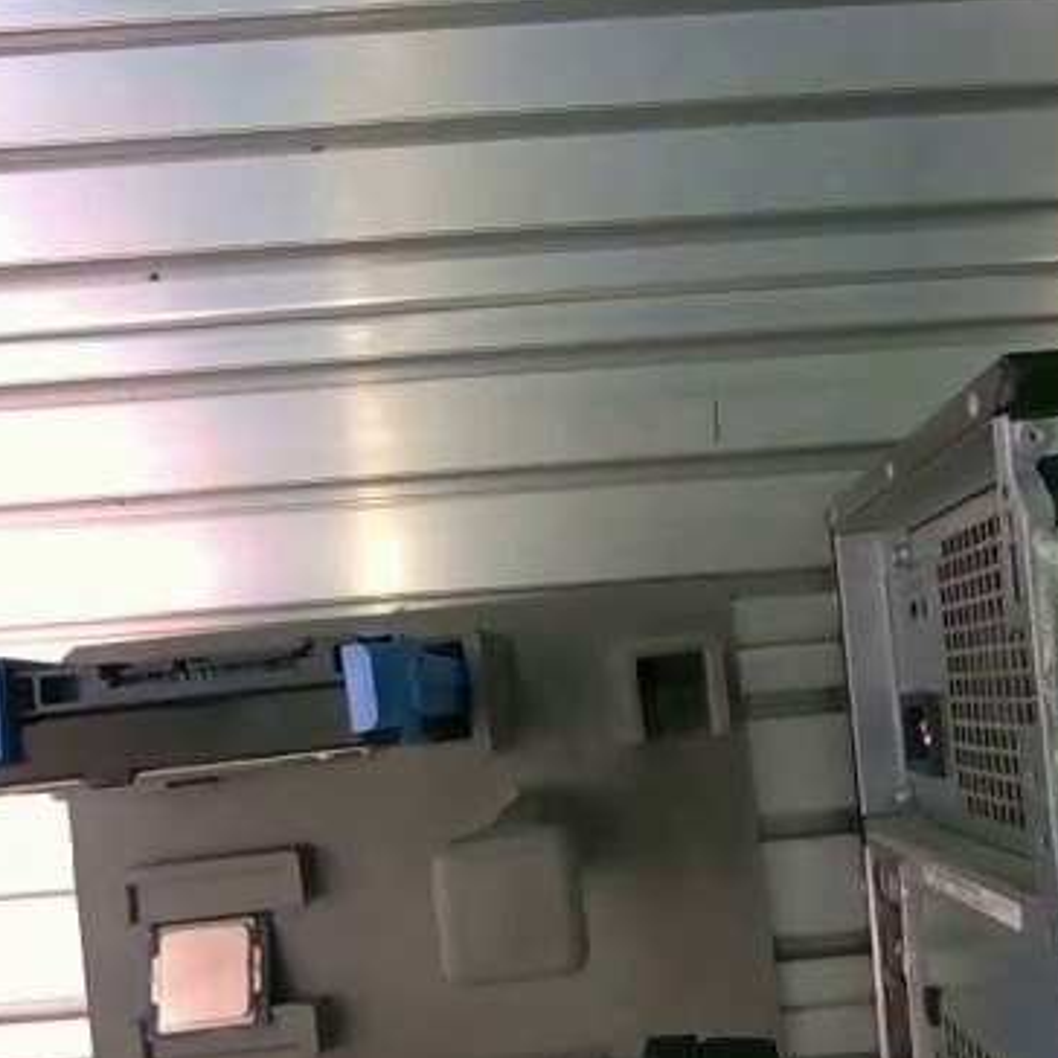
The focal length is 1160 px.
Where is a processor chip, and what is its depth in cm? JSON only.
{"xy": [207, 960], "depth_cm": 35.6}
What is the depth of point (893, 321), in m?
0.39
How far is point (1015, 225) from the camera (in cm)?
38.9
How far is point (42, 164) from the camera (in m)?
0.38
